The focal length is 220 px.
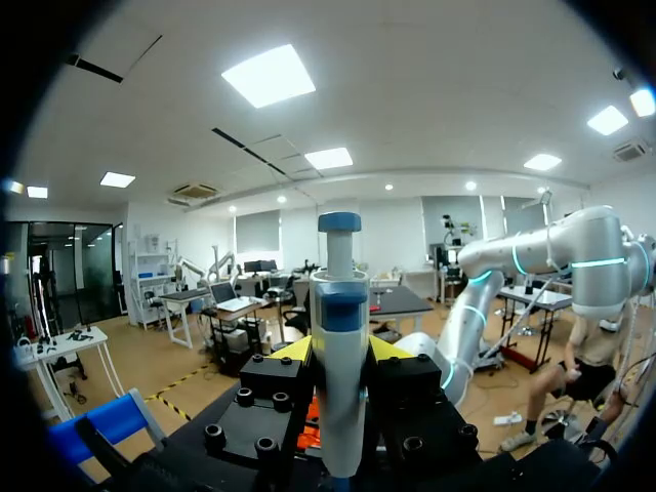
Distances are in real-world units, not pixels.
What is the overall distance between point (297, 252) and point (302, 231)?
57.5 centimetres

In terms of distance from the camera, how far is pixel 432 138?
7.637 feet

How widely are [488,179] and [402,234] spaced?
242.7cm

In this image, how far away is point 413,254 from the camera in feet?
16.466

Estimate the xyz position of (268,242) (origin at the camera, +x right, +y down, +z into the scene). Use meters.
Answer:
(-1.926, -0.376, 5.771)

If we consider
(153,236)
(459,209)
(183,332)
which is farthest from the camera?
(459,209)

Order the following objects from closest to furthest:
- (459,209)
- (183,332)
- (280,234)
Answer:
(183,332) → (459,209) → (280,234)

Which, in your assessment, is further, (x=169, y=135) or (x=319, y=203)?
(x=319, y=203)

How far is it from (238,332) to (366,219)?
12.700 ft

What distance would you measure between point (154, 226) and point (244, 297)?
11.264ft

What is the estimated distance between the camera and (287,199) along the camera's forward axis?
15.895 feet

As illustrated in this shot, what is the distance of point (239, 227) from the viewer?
595.4cm

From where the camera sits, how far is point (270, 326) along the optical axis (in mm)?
3550

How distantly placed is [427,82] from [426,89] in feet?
0.342

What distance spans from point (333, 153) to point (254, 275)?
405.6 cm

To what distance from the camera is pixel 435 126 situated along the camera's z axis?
2026 mm

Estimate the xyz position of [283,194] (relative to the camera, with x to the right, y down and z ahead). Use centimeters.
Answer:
(-115.5, -130.6, 437.2)

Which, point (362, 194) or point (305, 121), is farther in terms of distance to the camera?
point (362, 194)

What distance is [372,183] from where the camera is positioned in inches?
160.66

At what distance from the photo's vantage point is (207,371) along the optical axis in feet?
6.250

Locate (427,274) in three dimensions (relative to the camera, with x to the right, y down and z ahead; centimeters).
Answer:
(211.7, 42.7, 483.4)

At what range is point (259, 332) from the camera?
2.770 meters

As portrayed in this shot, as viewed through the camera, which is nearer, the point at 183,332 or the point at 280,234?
the point at 183,332
